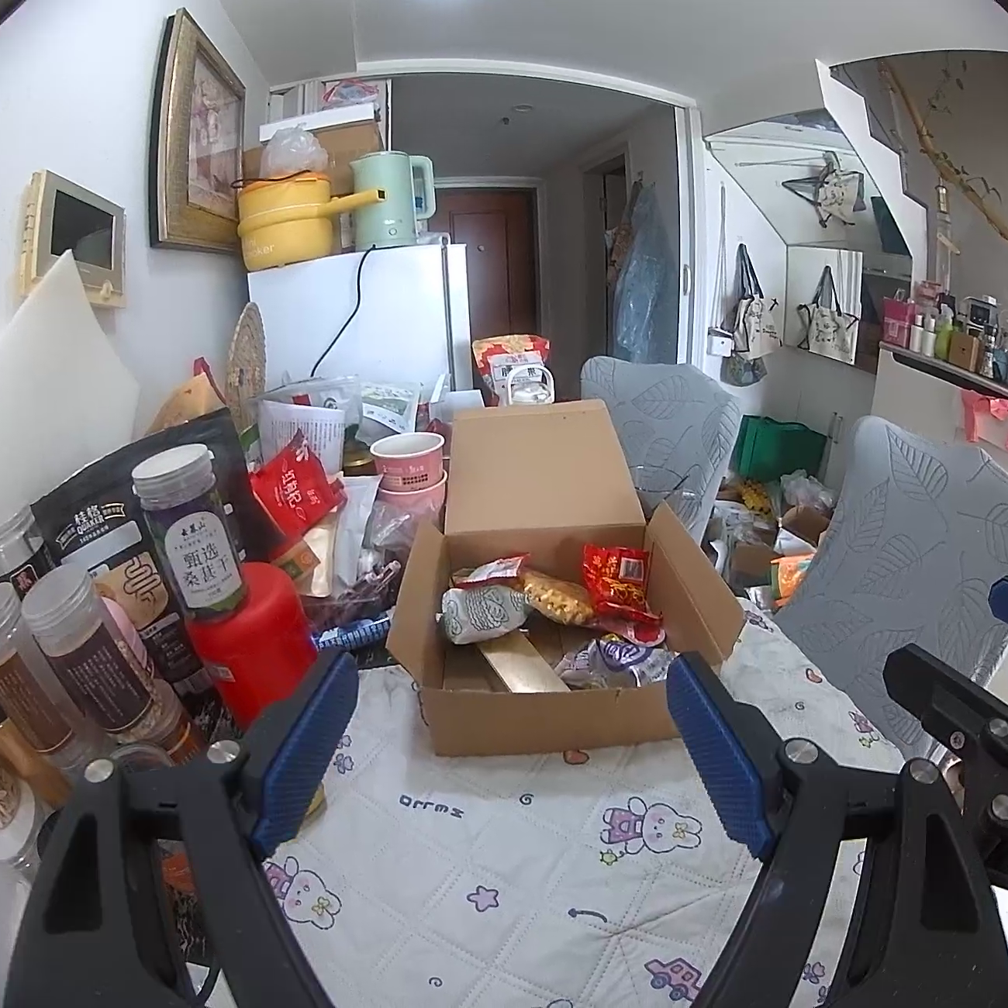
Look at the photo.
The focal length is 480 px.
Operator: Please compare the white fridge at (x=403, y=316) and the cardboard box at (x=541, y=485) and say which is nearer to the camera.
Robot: The cardboard box.
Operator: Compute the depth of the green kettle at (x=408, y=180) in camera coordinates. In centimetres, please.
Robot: 87.0 cm.
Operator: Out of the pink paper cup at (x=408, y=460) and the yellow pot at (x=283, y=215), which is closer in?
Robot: The pink paper cup.
